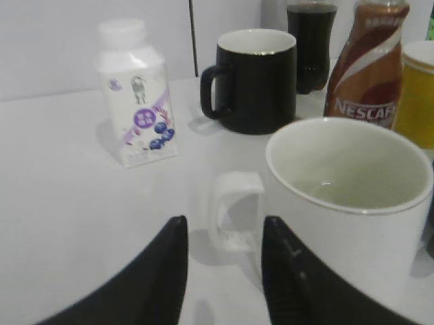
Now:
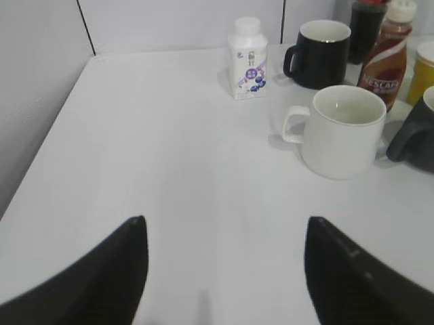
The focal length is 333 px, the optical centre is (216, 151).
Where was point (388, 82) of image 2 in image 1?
[380, 108]
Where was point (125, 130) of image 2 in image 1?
out of view
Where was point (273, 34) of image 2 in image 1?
[184, 65]
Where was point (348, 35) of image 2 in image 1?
[294, 44]
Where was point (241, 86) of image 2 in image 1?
[130, 142]
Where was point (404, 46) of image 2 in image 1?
[398, 40]
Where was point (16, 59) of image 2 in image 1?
out of view
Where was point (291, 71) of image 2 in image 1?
[214, 109]
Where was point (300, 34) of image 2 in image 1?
[219, 48]
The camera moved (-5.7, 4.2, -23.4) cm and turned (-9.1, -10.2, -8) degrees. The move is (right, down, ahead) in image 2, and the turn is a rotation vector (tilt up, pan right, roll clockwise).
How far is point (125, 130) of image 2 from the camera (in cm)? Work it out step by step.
Match in image 1: out of view, so can't triangulate
Depth ≈ 50.6 cm
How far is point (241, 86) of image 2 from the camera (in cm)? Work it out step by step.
Match in image 1: (130, 142)
Lens distortion: small
Without the rotation = (130, 142) rotated by (9.1, 10.2, 8) degrees = (196, 82)
Shift in x = 196 - 241 = -45 px
Pixels from centre = 196 - 216 = -20 px
Depth = (focal length * move right - pixels from centre * move ahead) / shift = (333 * (-5.7) - (-20) * (-23.4)) / (-45) = (-1898.1 - 468) / (-45) = -2366.1 / (-45) = 52.6 cm
